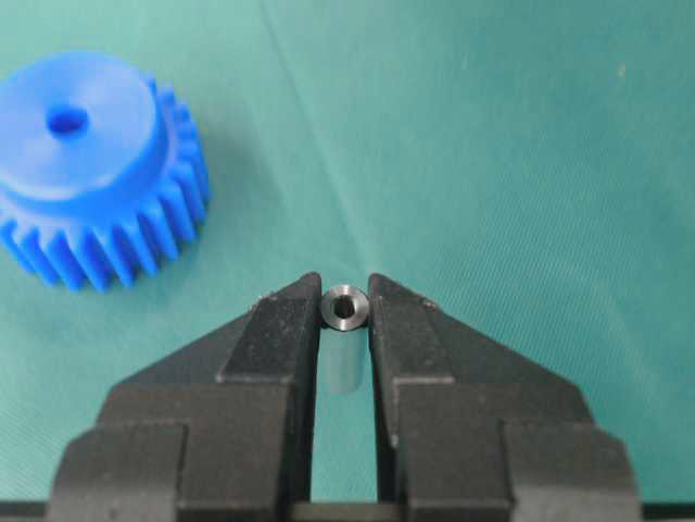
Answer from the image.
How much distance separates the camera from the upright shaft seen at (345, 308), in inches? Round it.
Relative to the camera, the upright shaft seen at (345, 308) sits at a depth of 6 in.
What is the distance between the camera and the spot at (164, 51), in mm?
The distance between the lens and the spot at (164, 51) is 307 mm.
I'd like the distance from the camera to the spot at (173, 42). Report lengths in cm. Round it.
The spot at (173, 42) is at a depth of 31 cm.
